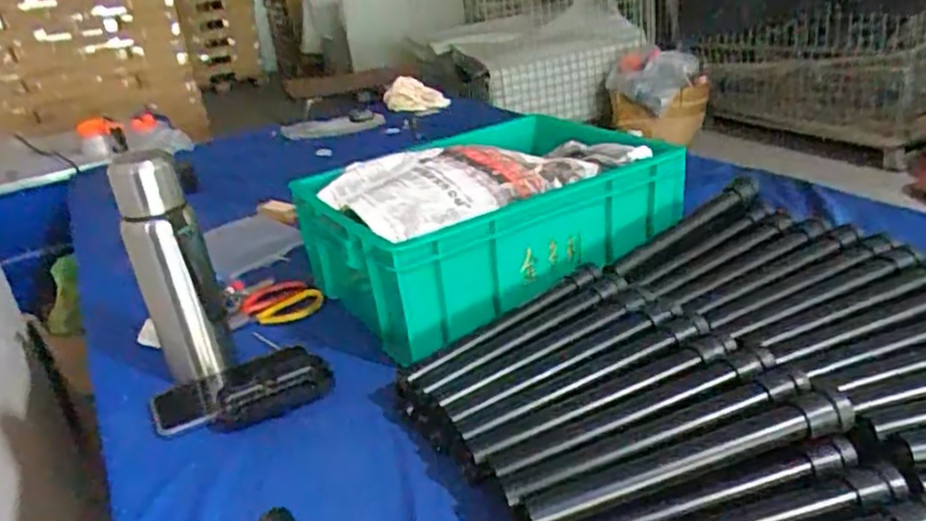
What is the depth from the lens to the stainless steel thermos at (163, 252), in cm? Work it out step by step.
Edge pixels: (129, 150), (209, 377)
True size across the view ≈ 24.3 cm
Size in the image = √((209 - 129)² + (377 - 150)²) = 241 px
Focal length ≈ 690 px
Depth = focal length × true size / size in the image = 690 × 24.3 / 241 = 69.6 cm
